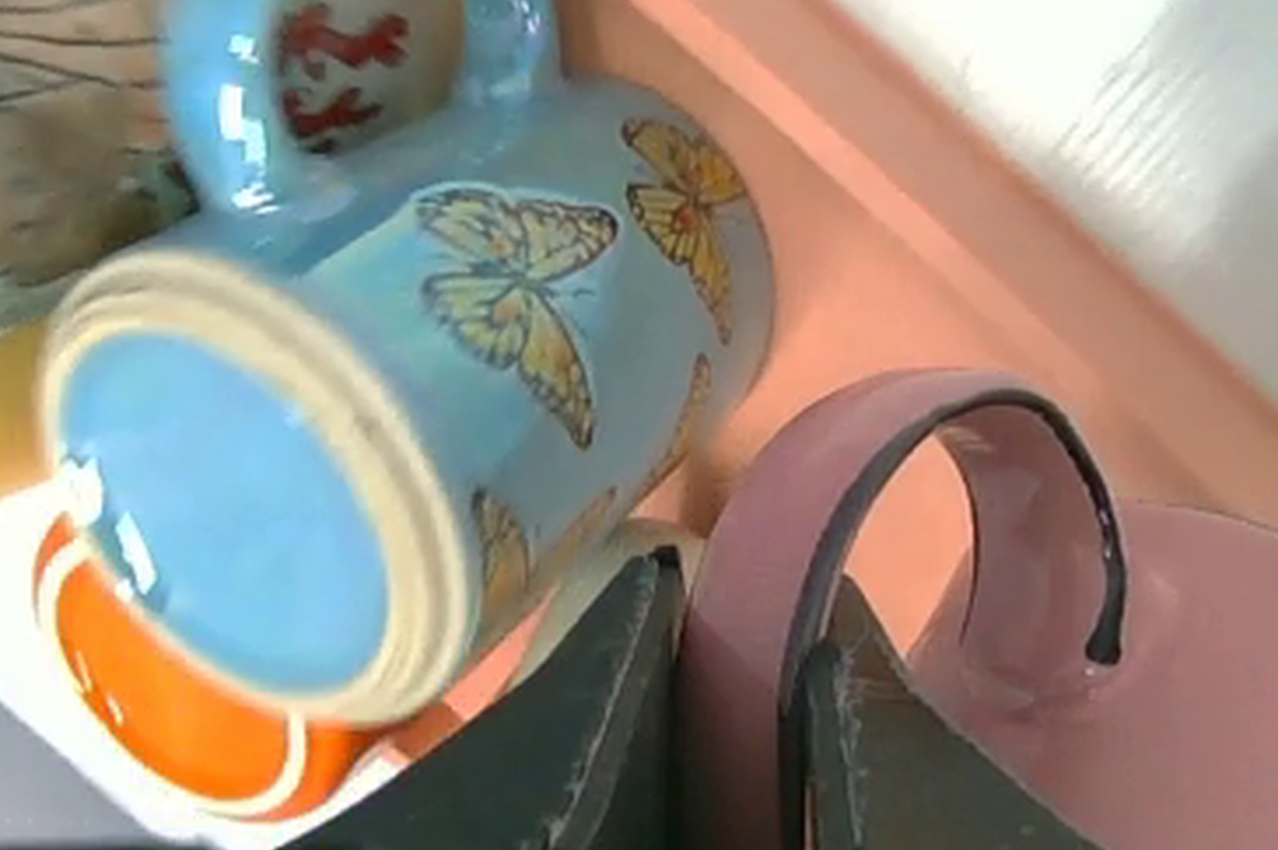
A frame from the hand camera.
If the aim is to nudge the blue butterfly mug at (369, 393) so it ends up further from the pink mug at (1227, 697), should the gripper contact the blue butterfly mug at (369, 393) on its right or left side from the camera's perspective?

right

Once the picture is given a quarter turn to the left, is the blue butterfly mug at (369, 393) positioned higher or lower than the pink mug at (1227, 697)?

lower

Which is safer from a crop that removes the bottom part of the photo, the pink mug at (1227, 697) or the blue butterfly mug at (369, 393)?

the blue butterfly mug

